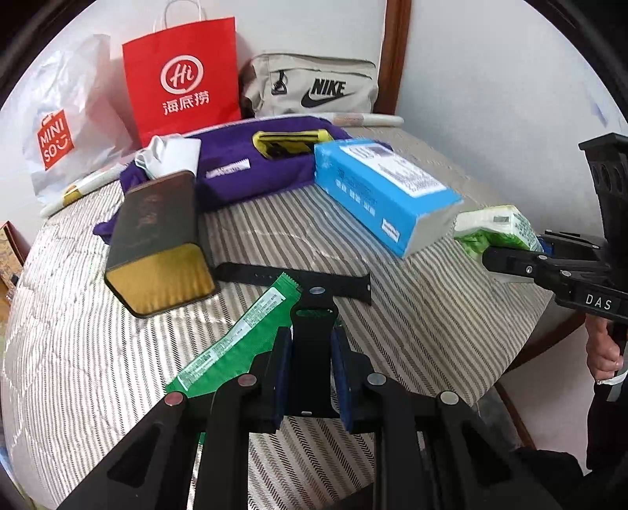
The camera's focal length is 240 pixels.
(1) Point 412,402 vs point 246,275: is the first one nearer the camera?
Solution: yes
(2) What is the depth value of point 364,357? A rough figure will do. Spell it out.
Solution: four inches
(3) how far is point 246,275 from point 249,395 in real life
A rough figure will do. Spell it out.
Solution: five inches
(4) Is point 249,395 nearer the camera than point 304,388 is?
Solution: yes
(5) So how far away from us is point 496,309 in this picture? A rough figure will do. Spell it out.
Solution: eight inches
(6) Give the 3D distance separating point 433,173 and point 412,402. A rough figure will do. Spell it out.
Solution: seventeen inches
